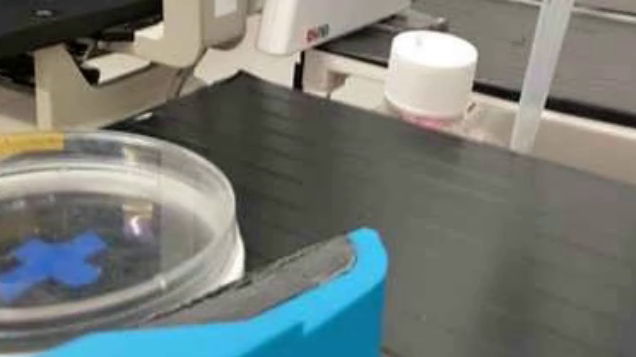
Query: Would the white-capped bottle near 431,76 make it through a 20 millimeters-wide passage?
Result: no
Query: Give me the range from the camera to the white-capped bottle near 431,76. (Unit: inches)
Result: It's 13.3 inches away.
